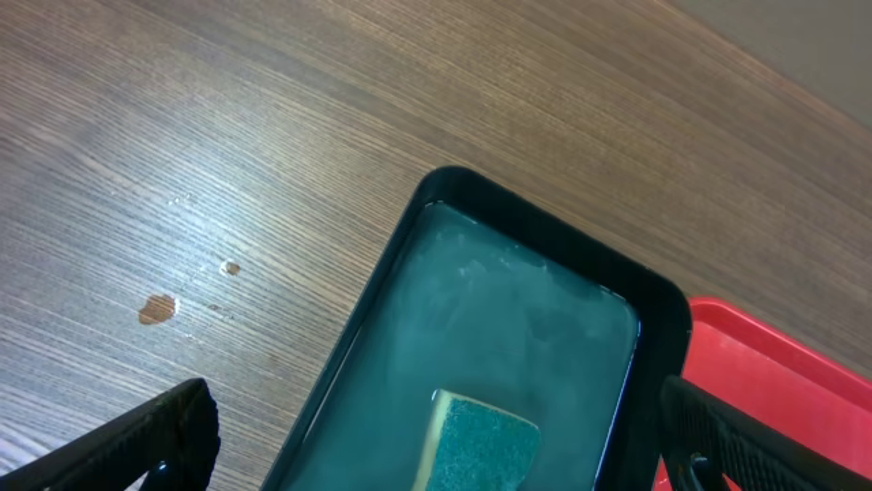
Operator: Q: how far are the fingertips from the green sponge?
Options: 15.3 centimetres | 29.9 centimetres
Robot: 15.3 centimetres
